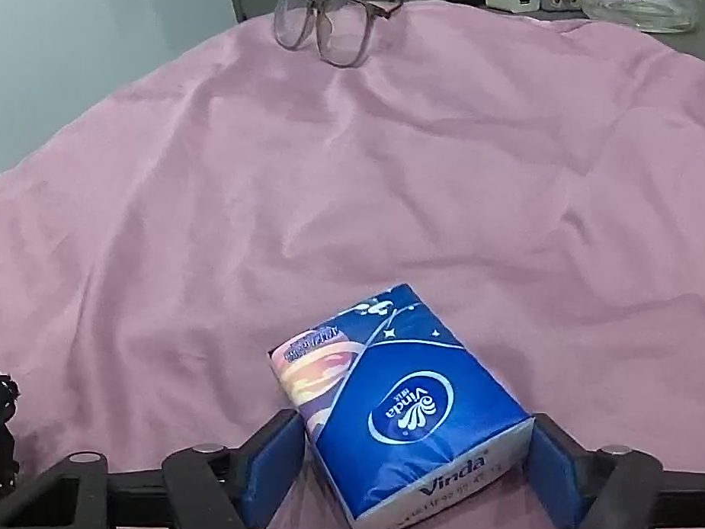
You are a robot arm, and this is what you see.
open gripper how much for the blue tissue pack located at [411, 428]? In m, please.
0.051 metres
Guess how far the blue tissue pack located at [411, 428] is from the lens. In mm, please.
142 millimetres
